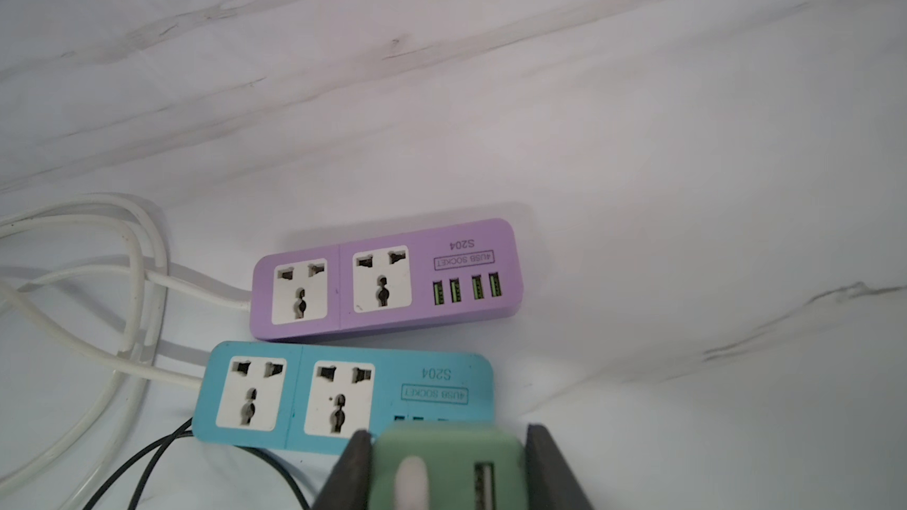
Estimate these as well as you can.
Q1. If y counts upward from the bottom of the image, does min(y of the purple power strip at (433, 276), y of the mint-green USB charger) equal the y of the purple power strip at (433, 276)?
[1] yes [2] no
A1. [2] no

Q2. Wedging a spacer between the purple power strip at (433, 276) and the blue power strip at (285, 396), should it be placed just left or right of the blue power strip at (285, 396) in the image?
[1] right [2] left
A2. [1] right

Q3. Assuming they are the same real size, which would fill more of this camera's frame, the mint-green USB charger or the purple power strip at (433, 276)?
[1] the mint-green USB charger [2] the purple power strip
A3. [1] the mint-green USB charger

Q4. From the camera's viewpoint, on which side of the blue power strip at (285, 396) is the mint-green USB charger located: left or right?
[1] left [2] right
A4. [2] right

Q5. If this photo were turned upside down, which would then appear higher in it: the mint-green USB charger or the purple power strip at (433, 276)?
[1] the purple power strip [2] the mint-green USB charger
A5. [2] the mint-green USB charger

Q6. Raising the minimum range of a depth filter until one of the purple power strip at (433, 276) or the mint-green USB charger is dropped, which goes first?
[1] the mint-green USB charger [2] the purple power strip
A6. [1] the mint-green USB charger

